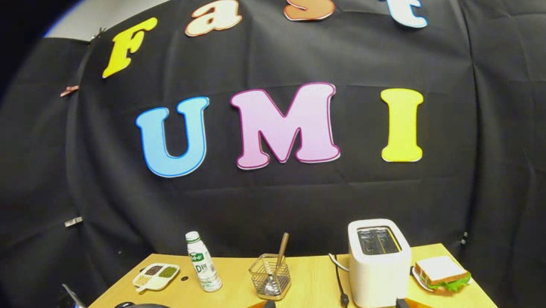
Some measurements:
1. What is the range offset of the spot at pixel 332,70 behind the spot at pixel 320,281?
(a) 436 mm
(b) 276 mm
(c) 175 mm
b
2. How far from the camera would you say the spot at pixel 344,51 is?
(a) 843 mm
(b) 1395 mm
a
3. What depth does the camera see the spot at pixel 462,136 at?
(a) 442 mm
(b) 766 mm
b
4. Let me know the depth of the spot at pixel 170,160.
(a) 1313 mm
(b) 912 mm
b
5. Relative to the camera, is the spot at pixel 377,265 farther off than the spot at pixel 296,212?
(a) No
(b) Yes
a
6. Give an estimate of the distance between the spot at pixel 462,136 and the spot at pixel 320,281.
(a) 858 mm
(b) 169 mm
(c) 499 mm
(d) 290 mm
a
